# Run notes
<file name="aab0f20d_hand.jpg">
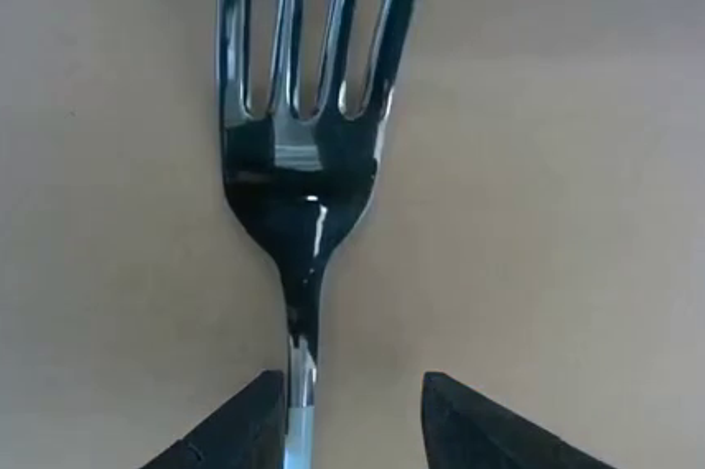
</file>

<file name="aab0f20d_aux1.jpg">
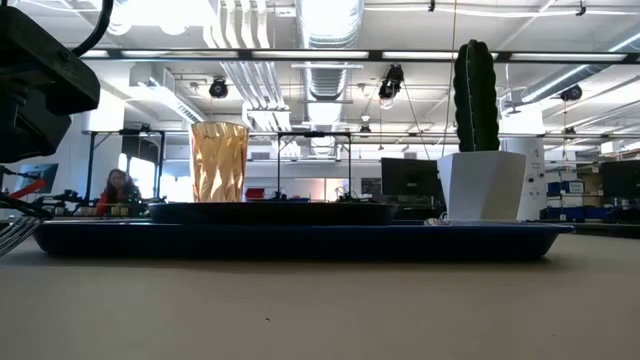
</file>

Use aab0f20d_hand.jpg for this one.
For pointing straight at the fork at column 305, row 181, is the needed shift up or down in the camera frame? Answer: Up
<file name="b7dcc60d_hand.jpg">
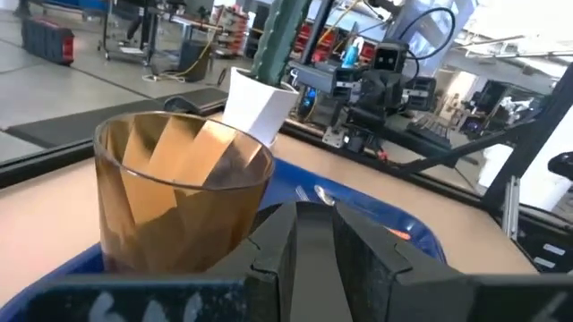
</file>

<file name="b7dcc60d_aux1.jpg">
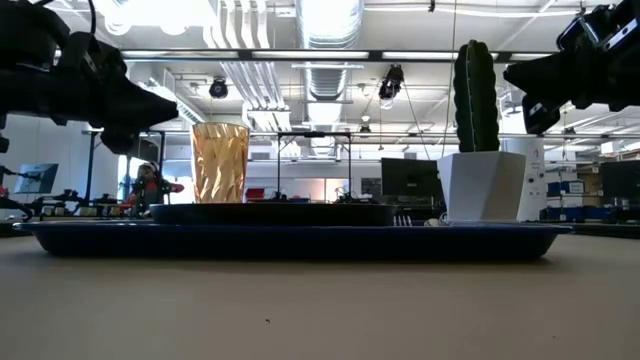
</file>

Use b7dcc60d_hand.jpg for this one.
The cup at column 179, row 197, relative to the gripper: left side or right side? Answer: Left
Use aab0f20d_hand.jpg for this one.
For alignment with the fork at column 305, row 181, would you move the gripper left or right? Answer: Left
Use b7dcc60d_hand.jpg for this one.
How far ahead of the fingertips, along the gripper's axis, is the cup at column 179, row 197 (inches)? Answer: ~0.4in
